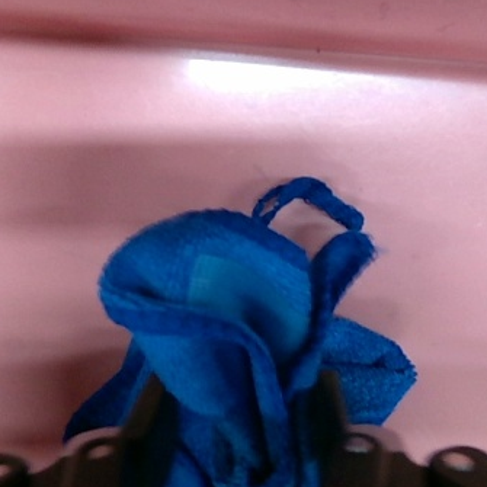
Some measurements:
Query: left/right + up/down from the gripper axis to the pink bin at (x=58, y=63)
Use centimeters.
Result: left 5.7, then up 9.9
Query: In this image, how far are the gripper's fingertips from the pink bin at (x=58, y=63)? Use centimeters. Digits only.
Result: 11.6
